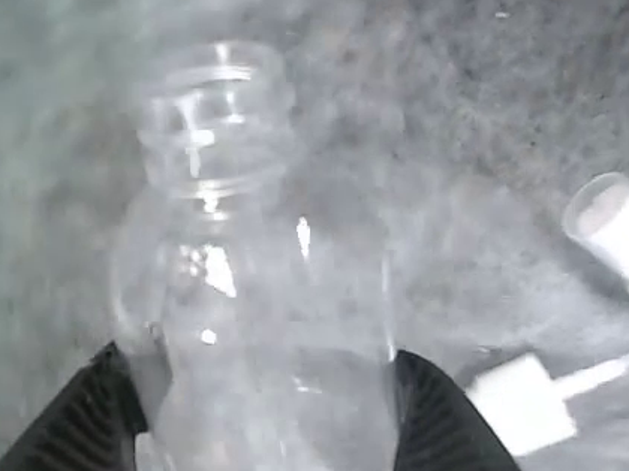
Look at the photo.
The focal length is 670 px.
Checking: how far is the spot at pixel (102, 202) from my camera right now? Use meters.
0.151 m
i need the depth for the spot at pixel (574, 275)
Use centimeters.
16.6 cm
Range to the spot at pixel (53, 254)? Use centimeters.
15.6 cm
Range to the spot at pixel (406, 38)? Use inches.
5.4 in
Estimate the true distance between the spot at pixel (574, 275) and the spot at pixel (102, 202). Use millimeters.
113 mm
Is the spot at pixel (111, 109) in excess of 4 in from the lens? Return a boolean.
True
